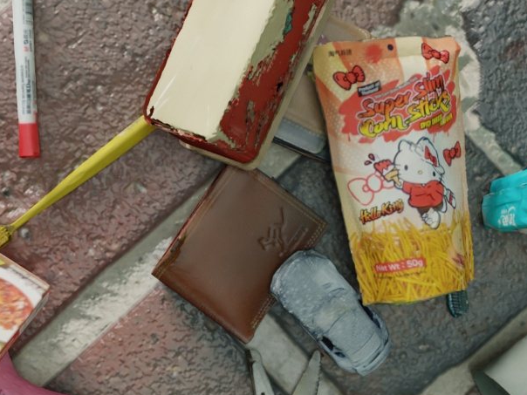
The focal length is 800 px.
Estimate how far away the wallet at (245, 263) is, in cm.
65.3
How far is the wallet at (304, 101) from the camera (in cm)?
65.6
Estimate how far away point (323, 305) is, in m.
0.634
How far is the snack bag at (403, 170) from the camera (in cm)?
64.0
